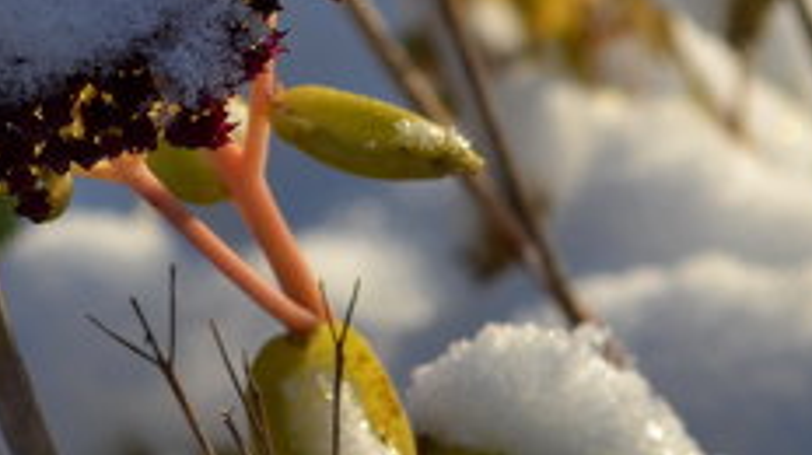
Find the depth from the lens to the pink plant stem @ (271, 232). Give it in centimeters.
47.0 centimeters

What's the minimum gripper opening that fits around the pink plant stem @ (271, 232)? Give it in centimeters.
0.4 centimeters

